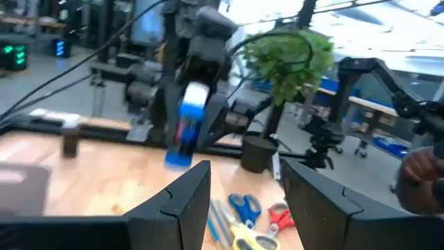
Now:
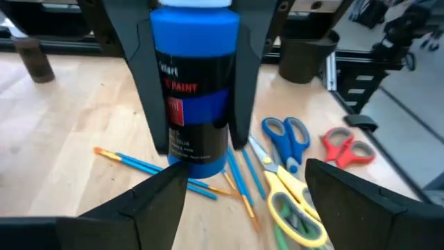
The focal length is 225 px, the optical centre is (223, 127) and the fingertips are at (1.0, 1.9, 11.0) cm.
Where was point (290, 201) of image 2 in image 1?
[247, 244]
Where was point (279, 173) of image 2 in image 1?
[240, 227]
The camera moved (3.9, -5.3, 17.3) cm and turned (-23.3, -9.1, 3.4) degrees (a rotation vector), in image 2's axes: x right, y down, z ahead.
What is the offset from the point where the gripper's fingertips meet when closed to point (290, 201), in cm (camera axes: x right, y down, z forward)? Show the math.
Same point in image 1: (247, 244)
Lens distortion: small
With the camera's turn undone = (247, 244) rotated by (23.3, 9.1, -3.4) degrees = (284, 143)
Parallax in y = 143 - 201 = -58 px
Pixels from centre = 143 - 127 = 16 px
Depth = (focal length · move down - pixels from centre · move ahead) / parallax = (225 · (-5.3) - 16 · 17.3) / (-58) = (-1192.5 - 276.8) / (-58) = -1469.3 / (-58) = 25.3 cm
Right of the camera = (x - centre x) · depth / focal length = (290 - 223) · 25.3 / 225 = 7.5 cm
Down from the camera = (y - centre y) · depth / focal length = (201 - 127) · 25.3 / 225 = 8.3 cm
Offset = (right, down, depth) - fingertips = (7.5, 8.3, 25.3) - (1.0, 1.9, 11.0) = (6.5, 6.4, 14.3) cm
Between the fingers? no
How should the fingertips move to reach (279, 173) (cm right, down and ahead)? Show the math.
Same point in image 1: (240, 227)
Lens distortion: small
With the camera's turn undone = (240, 227) rotated by (23.3, 9.1, -3.4) degrees = (277, 129)
Parallax in y = 129 - 173 = -44 px
Pixels from centre = 129 - 127 = 2 px
Depth = (focal length · move down - pixels from centre · move ahead) / parallax = (225 · (-5.3) - 2 · 17.3) / (-44) = (-1192.5 - 34.6) / (-44) = -1227.1 / (-44) = 27.9 cm
Right of the camera ≈ 6.8 cm
Down from the camera ≈ 5.8 cm
Offset = (right, down, depth) - fingertips = (6.8, 5.8, 27.9) - (1.0, 1.9, 11.0) = (5.8, 3.9, 16.9) cm
Between the fingers? no
